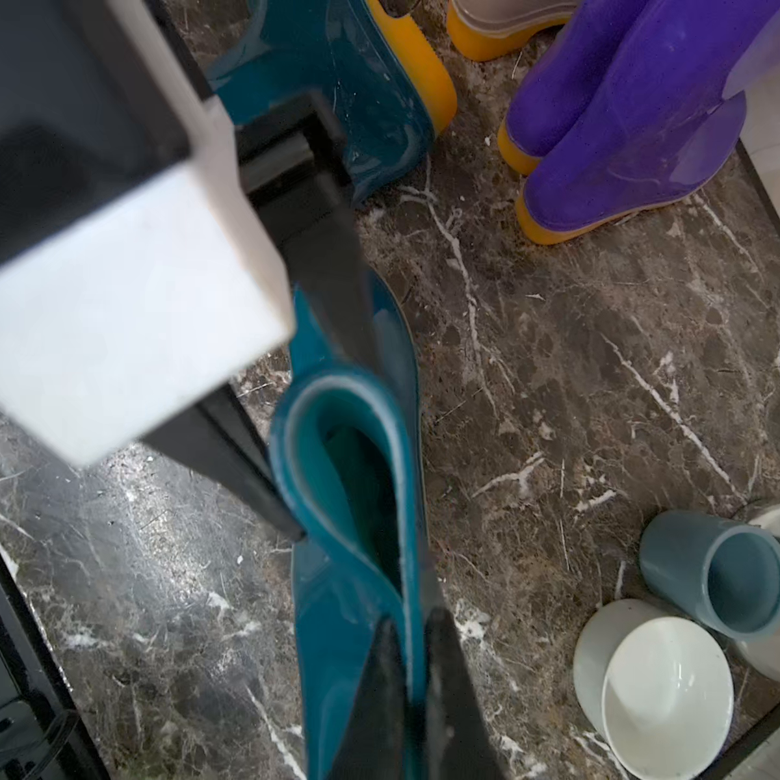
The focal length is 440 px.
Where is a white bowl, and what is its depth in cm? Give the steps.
Position in the image: (663, 688)
Edge pixels: (595, 729), (717, 644)
Span in pixels = sqrt((717 - 595)**2 + (729 - 644)**2) = 149 px
True span ~ 11.1 cm
Distance = focal length * true span / span in pixels = 440 * 11.1 / 149 = 32.8 cm
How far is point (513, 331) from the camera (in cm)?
37.9
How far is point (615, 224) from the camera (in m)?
0.406
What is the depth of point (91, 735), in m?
0.300
